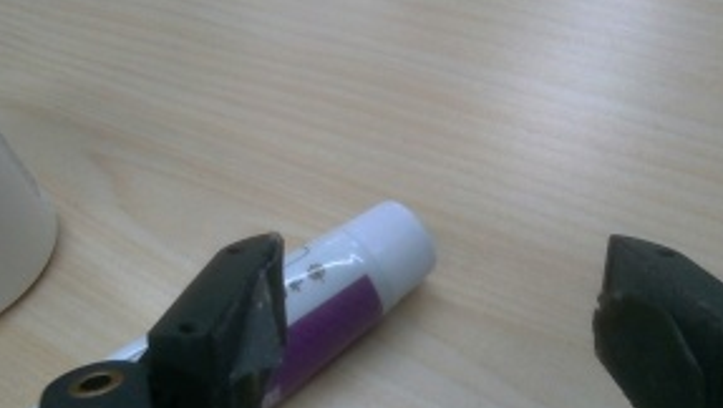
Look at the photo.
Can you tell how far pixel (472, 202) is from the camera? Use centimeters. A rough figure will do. 20
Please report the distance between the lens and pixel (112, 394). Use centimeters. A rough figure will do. 6
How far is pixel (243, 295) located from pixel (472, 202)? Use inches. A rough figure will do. 5
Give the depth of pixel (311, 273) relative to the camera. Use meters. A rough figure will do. 0.15
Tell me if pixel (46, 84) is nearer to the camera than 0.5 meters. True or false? True.
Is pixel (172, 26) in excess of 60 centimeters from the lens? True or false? False.
